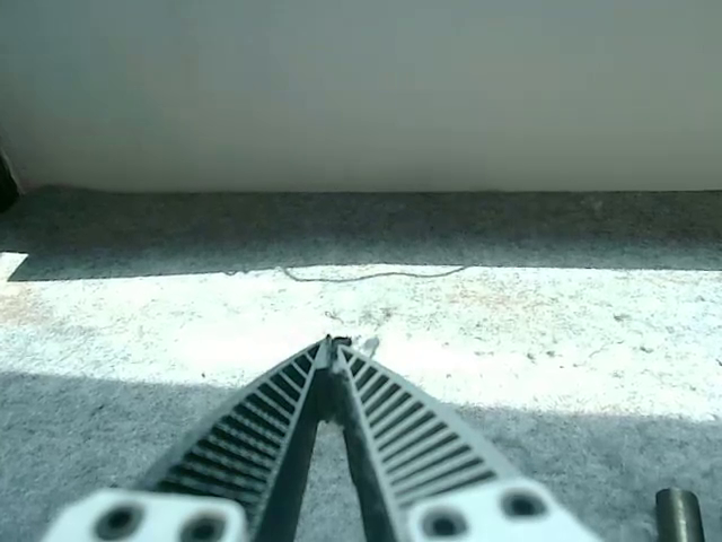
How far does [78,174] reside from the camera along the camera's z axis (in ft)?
1.827

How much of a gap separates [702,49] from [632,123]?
0.072 m

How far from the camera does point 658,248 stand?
1.326 feet

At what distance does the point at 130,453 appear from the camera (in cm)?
29.6

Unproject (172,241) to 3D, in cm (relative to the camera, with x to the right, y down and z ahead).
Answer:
(-17.6, -2.8, 47.4)

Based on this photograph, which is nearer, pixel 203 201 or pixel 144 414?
pixel 144 414

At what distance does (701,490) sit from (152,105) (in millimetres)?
517

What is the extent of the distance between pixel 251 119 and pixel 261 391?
1.387ft

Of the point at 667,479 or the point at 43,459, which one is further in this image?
the point at 43,459

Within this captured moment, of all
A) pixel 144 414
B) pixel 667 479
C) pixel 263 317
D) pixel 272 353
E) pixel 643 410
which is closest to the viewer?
pixel 667 479

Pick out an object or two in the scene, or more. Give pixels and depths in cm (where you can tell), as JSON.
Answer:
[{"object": "pale wall", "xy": [361, 92], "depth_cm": 45.6}, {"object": "thin wire", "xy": [372, 276]}]

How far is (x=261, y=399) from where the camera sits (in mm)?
107

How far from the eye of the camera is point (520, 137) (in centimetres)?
46.1

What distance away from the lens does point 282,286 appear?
407 millimetres

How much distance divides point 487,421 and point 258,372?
0.149 metres

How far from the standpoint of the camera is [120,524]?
7.1 centimetres

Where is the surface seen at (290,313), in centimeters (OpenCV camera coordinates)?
(-5.3, 3.2, 37.9)

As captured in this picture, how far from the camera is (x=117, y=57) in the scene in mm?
468
